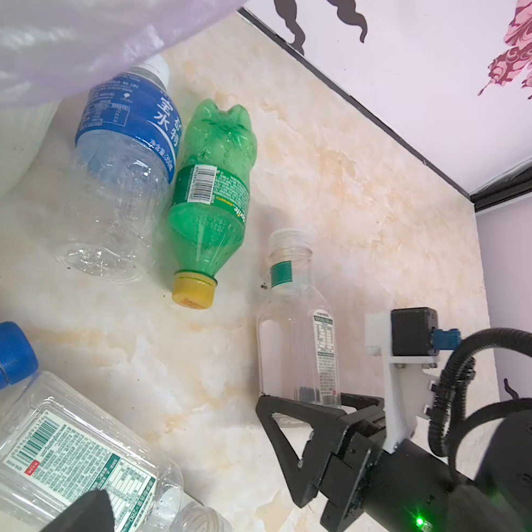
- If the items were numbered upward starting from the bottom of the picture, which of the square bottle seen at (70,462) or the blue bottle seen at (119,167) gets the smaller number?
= the square bottle
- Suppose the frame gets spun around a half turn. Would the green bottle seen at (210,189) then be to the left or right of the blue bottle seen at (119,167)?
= left
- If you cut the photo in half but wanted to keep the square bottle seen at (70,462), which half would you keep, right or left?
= left
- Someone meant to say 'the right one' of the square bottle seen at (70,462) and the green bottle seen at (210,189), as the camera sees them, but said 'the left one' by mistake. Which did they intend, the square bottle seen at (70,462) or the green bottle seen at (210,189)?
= the green bottle
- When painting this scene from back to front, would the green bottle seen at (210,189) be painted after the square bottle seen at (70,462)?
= no
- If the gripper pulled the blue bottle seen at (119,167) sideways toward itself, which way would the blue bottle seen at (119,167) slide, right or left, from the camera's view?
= right
